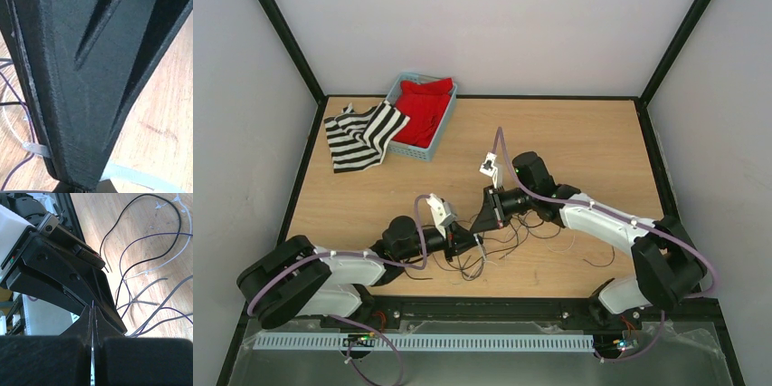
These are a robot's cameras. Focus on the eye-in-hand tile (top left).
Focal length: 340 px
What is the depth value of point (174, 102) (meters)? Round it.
0.37

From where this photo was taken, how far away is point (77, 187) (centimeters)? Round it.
10

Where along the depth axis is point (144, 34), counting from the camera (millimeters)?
113

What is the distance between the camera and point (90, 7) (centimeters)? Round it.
10

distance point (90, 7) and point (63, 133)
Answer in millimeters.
36

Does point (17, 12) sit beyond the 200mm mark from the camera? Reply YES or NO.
NO.

